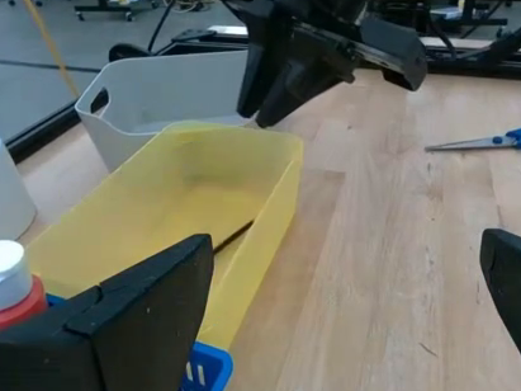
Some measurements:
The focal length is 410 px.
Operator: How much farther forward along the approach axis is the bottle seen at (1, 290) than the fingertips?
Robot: Approximately 5.3 centimeters
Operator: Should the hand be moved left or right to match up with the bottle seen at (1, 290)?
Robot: Left
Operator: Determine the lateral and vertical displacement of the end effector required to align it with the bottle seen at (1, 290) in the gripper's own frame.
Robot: Left: 14.5 centimeters; down: 5.4 centimeters
